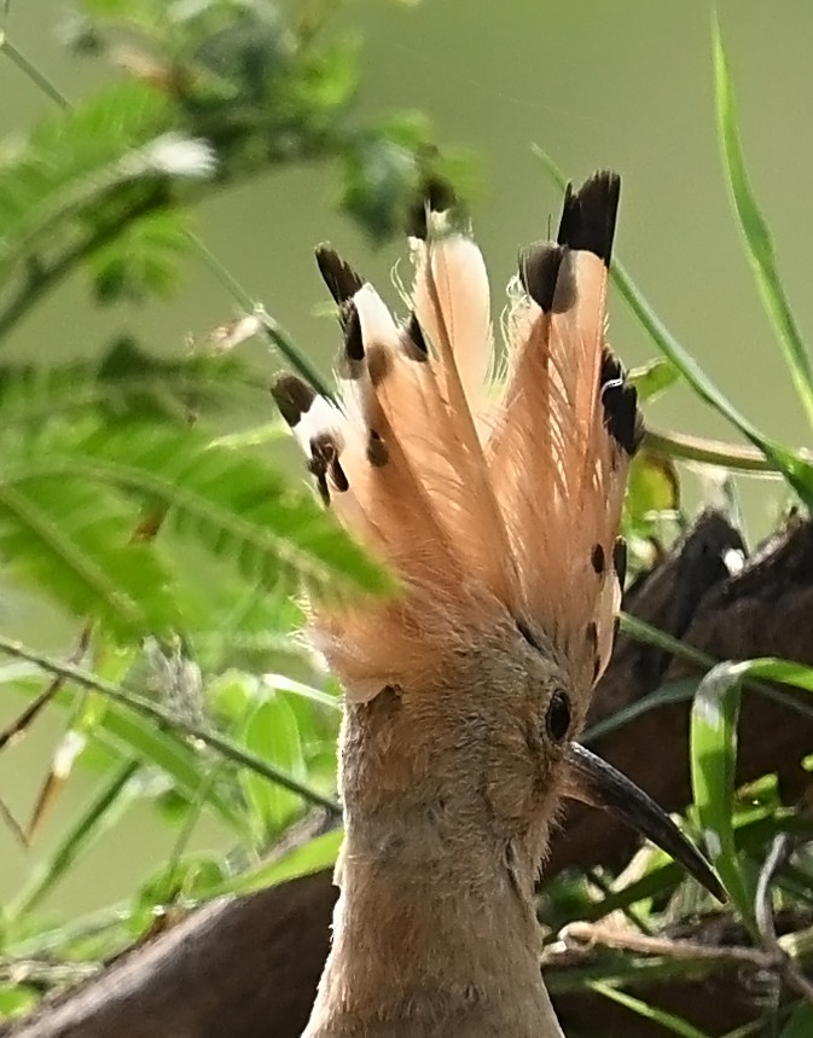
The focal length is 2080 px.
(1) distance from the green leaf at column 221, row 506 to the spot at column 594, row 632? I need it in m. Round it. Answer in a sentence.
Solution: From the green leaf at column 221, row 506 to the spot at column 594, row 632 it is 0.08 meters.
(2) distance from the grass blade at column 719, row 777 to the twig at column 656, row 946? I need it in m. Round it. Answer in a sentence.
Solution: From the grass blade at column 719, row 777 to the twig at column 656, row 946 it is 0.03 meters.
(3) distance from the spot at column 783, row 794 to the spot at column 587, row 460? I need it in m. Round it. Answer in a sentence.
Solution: From the spot at column 783, row 794 to the spot at column 587, row 460 it is 0.07 meters.
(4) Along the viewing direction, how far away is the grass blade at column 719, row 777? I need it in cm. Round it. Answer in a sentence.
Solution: The camera sees the grass blade at column 719, row 777 at a depth of 27 centimeters.
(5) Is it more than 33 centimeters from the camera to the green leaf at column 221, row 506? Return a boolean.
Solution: false
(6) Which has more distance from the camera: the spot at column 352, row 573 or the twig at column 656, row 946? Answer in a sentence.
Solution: As for the twig at column 656, row 946 and the spot at column 352, row 573, the farther away is the twig at column 656, row 946.
